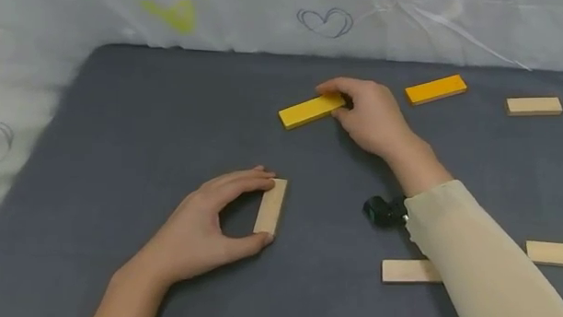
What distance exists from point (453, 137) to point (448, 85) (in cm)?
8.7

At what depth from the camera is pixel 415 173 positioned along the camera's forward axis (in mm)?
477

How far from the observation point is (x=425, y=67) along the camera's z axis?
0.63 m

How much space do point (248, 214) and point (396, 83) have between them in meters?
0.29

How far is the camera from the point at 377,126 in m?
0.51

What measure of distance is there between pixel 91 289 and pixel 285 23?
41.8 centimetres

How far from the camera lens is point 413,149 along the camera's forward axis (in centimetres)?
49.2

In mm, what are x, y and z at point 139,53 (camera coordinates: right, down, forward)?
(-222, -185, 723)

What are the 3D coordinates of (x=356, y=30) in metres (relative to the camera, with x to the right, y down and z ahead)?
(0.102, -0.197, 0.582)

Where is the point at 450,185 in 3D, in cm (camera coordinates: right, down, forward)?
(17.4, 3.3, 43.7)

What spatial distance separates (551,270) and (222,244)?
0.36 m

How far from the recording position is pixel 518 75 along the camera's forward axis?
1.937 feet

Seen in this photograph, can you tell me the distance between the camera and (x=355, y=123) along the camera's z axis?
1.722 feet

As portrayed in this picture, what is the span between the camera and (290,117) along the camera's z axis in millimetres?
603

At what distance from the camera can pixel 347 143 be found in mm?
597

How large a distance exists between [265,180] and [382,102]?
176mm

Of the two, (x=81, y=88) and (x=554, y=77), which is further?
(x=81, y=88)

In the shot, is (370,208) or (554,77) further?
(554,77)

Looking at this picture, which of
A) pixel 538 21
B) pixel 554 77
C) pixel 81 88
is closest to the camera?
pixel 538 21

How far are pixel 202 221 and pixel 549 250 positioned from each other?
0.39 m

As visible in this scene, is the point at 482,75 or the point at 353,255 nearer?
the point at 353,255

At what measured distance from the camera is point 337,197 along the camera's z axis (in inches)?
22.19

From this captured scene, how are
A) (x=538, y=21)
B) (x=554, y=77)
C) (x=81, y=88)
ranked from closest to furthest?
(x=538, y=21)
(x=554, y=77)
(x=81, y=88)
